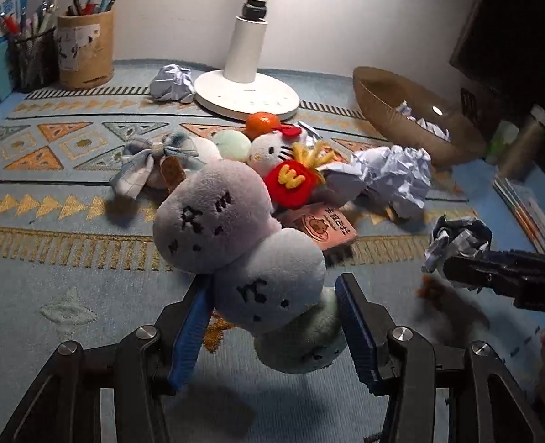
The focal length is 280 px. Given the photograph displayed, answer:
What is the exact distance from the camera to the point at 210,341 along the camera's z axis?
6.51 inches

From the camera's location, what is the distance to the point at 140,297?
0.171 metres

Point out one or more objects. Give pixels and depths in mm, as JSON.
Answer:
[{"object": "blue patterned woven mat", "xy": [48, 267], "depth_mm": 159}, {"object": "checked fabric bow", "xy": [153, 162], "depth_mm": 206}, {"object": "orange fruit", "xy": [263, 123], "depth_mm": 300}, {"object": "tan pencil cup", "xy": [86, 48], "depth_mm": 277}]

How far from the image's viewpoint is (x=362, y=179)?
23.8 cm

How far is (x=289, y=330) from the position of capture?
11.7cm

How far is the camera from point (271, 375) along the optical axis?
0.159 metres

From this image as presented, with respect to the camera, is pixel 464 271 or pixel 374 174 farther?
pixel 374 174

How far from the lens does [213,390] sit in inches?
5.70

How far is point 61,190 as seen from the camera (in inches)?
8.09

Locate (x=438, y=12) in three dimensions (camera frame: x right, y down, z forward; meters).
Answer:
(0.340, -0.416, 0.373)

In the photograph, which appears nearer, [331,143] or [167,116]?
[167,116]

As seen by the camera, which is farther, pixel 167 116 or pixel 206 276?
pixel 167 116

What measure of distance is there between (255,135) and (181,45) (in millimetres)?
256

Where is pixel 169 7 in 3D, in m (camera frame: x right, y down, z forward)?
(-0.168, -0.342, 0.332)

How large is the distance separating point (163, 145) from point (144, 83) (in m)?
0.240

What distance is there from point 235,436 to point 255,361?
0.052 metres

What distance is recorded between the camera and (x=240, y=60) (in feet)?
1.188

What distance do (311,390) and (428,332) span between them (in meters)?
0.118
